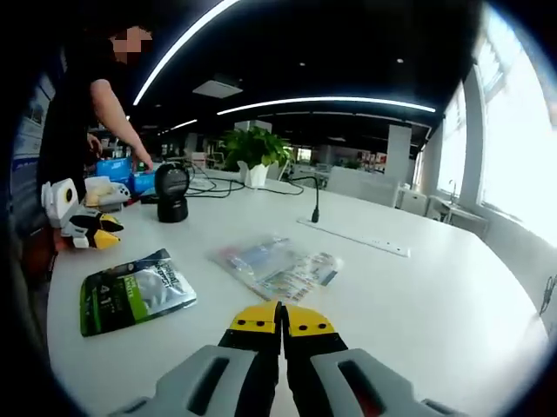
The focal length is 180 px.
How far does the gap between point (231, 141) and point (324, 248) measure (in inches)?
27.33

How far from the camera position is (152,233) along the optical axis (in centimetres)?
29.8

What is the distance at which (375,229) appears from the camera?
1.597ft

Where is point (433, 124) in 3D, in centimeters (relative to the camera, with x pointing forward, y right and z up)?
(319.1, 368.7, 228.6)

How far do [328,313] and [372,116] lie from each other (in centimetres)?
527.3

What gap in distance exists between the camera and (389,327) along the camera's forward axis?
15.7 cm

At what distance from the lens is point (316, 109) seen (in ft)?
14.555

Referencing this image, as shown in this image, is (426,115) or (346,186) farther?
(426,115)

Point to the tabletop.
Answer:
[419, 286]

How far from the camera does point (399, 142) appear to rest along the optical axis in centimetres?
426.4

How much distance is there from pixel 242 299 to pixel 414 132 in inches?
231.39

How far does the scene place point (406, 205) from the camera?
246.7 cm

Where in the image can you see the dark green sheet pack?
(135, 291)

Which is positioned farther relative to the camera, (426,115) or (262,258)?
(426,115)

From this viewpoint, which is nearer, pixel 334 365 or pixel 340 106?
pixel 334 365

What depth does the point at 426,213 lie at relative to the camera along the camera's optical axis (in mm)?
2036

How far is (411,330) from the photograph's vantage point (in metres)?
0.146

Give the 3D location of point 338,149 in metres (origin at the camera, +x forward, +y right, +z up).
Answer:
(5.190, 1.506, 1.942)

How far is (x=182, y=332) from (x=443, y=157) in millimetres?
4326
